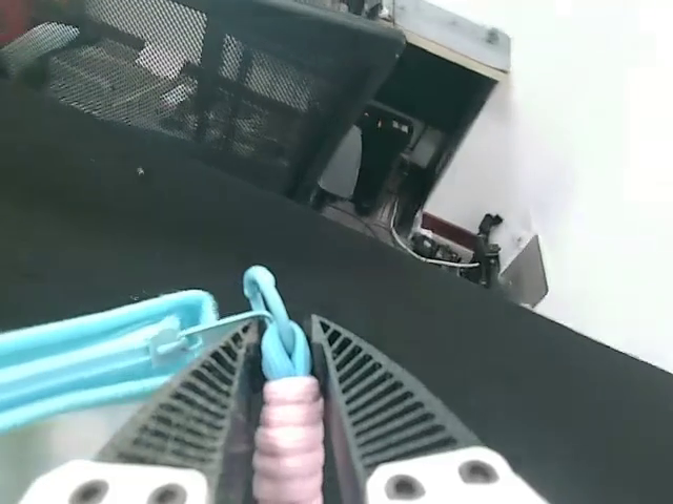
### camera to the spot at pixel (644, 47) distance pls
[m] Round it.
1.07

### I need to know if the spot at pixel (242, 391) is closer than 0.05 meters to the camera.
No

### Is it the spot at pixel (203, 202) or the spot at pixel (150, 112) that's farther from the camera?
spot at pixel (150, 112)

